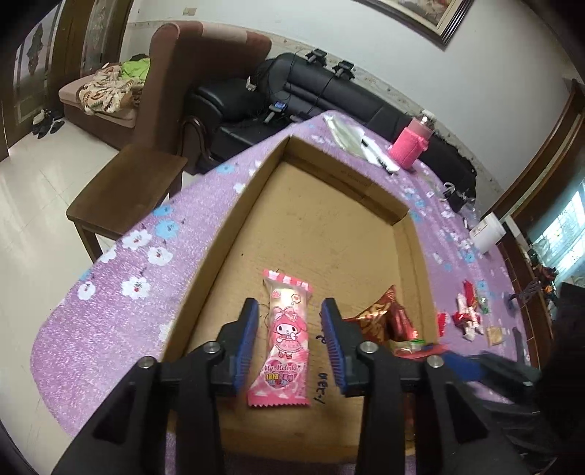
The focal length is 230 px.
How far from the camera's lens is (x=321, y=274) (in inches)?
7.73

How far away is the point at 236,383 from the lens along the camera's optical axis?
0.06m

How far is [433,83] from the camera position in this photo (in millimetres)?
1076

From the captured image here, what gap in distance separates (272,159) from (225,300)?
0.16 meters

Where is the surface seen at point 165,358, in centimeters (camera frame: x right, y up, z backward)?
(-5.8, -5.3, -8.3)

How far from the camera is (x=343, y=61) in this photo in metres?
1.16

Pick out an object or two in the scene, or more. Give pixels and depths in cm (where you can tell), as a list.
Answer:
- shallow cardboard box (322, 226): 23.5 cm
- wooden chair (128, 182): 50.0 cm
- pink bottle (411, 144): 49.7 cm
- white cup (488, 232)
- red foil snack (380, 316): 15.5 cm

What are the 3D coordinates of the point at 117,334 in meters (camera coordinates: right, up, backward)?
(-0.104, -0.053, -0.098)

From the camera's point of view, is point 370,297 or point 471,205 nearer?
point 370,297

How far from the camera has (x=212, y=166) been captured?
3.941 ft

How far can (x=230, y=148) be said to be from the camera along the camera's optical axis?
106.4cm

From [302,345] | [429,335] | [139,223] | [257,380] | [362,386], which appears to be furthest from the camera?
[429,335]

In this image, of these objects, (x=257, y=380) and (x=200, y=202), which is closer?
(x=257, y=380)

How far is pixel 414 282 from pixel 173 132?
4.624ft

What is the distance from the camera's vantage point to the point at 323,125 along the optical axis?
465 millimetres

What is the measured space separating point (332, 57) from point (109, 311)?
6.114 feet

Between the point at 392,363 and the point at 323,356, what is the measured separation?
3.71 inches

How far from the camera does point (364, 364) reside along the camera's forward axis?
0.230ft
